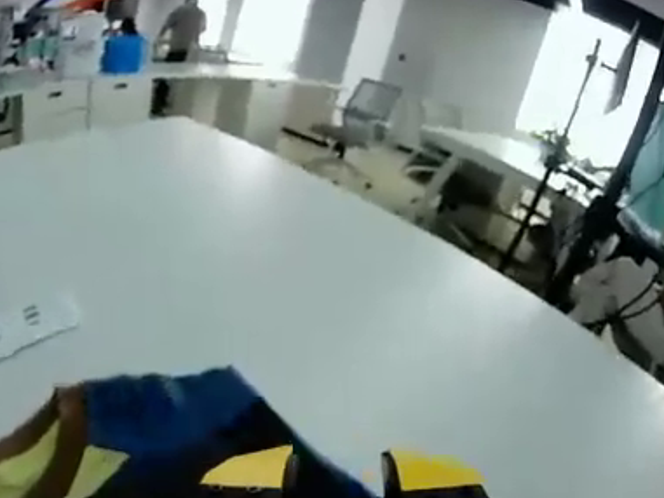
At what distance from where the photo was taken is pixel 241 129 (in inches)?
106.17

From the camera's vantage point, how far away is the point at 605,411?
0.276 meters

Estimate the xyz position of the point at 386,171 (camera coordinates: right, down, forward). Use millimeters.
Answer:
(568, -832, 3856)

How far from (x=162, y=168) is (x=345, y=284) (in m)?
0.371

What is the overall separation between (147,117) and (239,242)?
209.1 cm

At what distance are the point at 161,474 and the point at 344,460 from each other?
11.0 centimetres

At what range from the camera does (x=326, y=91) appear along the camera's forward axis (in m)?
3.276

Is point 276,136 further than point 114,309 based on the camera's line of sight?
Yes

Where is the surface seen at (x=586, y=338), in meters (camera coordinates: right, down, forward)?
(0.337, 0.108, 0.394)

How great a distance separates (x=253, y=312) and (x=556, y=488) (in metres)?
0.285

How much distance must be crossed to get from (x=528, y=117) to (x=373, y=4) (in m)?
2.203

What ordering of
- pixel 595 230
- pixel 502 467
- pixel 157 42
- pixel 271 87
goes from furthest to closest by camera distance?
pixel 157 42, pixel 271 87, pixel 595 230, pixel 502 467

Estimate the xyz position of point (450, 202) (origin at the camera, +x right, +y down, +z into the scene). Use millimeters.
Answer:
(797, -325, 2409)

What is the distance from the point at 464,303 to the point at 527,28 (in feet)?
15.316

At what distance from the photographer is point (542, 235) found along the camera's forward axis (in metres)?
1.869

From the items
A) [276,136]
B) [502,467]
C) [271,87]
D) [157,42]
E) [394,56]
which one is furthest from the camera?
[394,56]

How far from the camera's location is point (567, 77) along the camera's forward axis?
3337 mm

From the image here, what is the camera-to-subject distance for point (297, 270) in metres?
0.371

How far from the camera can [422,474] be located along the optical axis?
0.082 meters

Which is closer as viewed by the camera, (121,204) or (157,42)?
(121,204)

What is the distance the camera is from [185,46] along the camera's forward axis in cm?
362.2

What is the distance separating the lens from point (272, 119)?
2844mm

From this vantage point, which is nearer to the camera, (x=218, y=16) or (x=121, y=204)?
(x=121, y=204)
